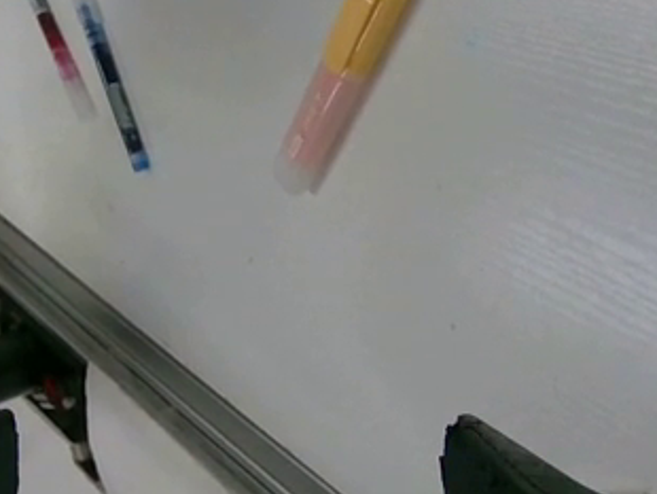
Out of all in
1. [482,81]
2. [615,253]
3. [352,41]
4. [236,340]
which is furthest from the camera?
[236,340]

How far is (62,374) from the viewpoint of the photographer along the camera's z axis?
72.5 centimetres

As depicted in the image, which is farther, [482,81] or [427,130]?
[427,130]

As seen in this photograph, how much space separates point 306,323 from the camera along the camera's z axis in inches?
17.71

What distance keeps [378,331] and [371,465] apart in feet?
0.260

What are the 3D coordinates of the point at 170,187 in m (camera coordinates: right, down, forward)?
(-0.100, -0.037, 0.522)

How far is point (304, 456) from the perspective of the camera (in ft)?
1.589

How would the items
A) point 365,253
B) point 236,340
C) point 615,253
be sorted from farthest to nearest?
point 236,340 > point 365,253 > point 615,253

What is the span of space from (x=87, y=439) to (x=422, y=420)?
44.1 centimetres

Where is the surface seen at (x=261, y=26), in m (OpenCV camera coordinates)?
(-0.034, -0.108, 0.419)

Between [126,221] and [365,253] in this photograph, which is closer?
[365,253]

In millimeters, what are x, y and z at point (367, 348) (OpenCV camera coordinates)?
(19, 51, 417)

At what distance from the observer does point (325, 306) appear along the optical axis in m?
0.435

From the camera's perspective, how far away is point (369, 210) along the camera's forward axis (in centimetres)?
39.3

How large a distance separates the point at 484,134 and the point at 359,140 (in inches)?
2.76

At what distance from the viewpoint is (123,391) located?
0.643 metres

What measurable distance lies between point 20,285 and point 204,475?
0.303 m

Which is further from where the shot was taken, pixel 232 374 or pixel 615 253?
pixel 232 374

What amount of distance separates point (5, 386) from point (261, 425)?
32.3 centimetres

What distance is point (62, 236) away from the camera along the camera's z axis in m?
0.670

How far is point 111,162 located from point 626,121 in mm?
379

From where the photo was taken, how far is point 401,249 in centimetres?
38.2

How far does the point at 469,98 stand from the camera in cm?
33.6
